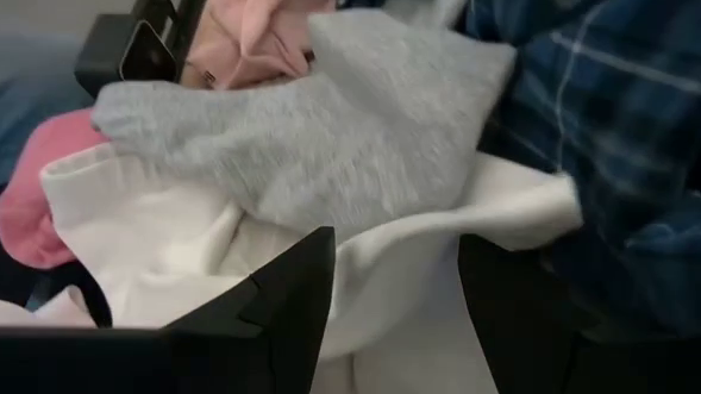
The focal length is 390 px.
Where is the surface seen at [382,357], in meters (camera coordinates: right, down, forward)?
(0.015, 0.073, 0.176)

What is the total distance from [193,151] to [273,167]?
3.8 centimetres

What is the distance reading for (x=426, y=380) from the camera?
172 millimetres

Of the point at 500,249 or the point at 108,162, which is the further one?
the point at 108,162

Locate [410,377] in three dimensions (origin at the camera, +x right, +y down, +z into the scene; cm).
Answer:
(2.7, 8.1, 17.3)

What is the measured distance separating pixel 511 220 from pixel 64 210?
0.601 ft

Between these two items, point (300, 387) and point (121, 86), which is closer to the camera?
point (300, 387)

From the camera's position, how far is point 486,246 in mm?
92

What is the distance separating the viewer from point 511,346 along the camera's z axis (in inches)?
3.04

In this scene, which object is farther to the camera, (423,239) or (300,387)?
(423,239)

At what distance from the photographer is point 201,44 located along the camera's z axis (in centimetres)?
26.8

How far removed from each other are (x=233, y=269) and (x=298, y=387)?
0.105 metres

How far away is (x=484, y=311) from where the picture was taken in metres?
0.089

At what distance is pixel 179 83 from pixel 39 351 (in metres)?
0.252

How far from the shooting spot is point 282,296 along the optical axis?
67mm

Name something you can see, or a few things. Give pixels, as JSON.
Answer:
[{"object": "grey garment", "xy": [337, 118]}]

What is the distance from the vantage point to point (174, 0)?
28.2 cm

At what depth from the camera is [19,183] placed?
0.193 metres
